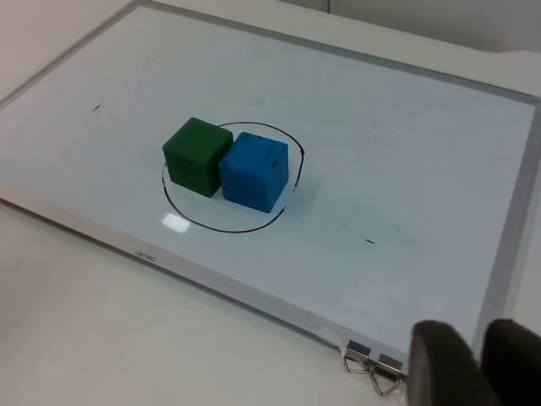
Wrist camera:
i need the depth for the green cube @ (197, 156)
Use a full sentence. From the viewpoint of this photo, the green cube @ (197, 156) is 0.473 m away.
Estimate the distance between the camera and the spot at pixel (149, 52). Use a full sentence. The spot at pixel (149, 52) appears at a camera distance of 0.680 m.
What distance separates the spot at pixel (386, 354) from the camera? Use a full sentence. The estimated depth of the spot at pixel (386, 354) from the camera is 0.396 m.
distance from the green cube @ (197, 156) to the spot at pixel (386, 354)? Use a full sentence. Between the green cube @ (197, 156) and the spot at pixel (386, 354), the distance is 0.237 m.
